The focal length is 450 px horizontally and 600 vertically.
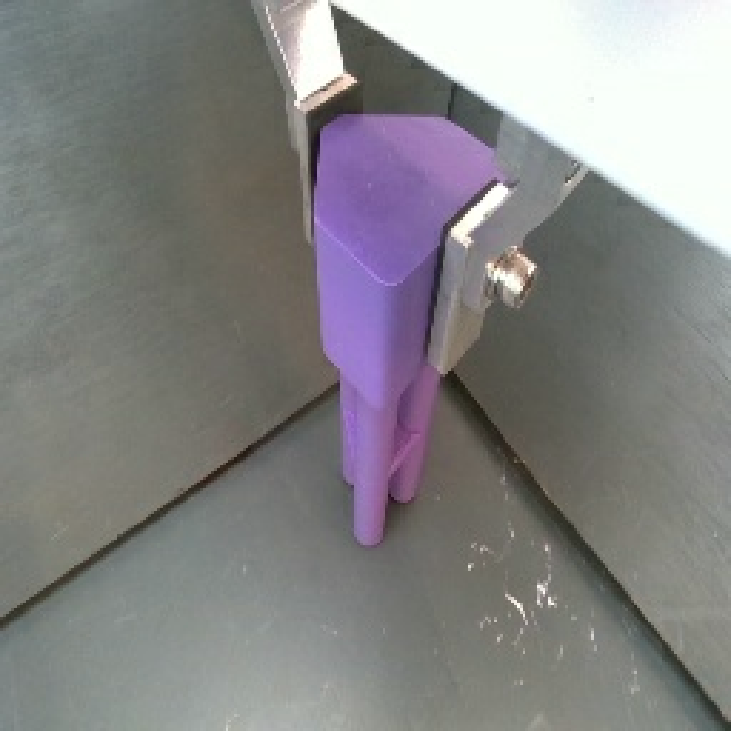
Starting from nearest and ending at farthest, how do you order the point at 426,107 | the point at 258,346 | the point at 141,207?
the point at 141,207 < the point at 258,346 < the point at 426,107

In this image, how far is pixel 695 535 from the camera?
19.1 centimetres

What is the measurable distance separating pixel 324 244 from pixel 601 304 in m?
0.155

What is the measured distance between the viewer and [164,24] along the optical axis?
0.218 m

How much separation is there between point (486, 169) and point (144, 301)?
169 millimetres

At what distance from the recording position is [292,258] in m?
0.251

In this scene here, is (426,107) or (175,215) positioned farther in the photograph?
(426,107)

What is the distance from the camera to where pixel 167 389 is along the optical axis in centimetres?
22.9

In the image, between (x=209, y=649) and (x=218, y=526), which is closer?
(x=209, y=649)

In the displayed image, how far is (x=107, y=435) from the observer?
0.220m

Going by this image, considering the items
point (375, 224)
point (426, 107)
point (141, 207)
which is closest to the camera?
point (375, 224)

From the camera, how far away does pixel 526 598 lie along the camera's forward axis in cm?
21.6

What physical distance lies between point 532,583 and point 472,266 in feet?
0.470

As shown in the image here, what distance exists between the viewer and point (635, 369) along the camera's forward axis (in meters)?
0.210

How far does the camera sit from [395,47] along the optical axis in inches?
10.65

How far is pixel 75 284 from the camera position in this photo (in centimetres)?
21.0

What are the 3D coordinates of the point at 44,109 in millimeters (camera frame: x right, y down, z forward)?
(-142, -88, 201)

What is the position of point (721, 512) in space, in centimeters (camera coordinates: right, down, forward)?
(15.3, 4.5, 18.7)

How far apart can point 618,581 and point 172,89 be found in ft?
0.912

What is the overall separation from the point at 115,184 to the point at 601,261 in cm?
24.1

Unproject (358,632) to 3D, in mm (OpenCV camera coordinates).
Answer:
(1, 93, 210)

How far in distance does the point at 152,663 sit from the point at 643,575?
0.743 ft

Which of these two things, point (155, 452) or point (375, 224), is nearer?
point (375, 224)
